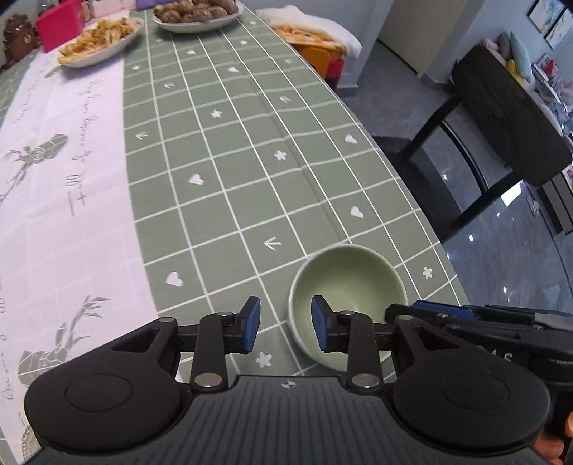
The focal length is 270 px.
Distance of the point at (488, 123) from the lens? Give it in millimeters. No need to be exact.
Approx. 545 mm.
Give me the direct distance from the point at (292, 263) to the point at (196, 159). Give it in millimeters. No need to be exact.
Approx. 158 mm.
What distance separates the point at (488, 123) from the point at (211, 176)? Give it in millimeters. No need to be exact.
Approx. 750 mm.
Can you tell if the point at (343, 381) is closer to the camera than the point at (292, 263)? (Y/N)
Y.
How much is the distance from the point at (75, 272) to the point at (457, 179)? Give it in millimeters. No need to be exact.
Approx. 1883 mm.
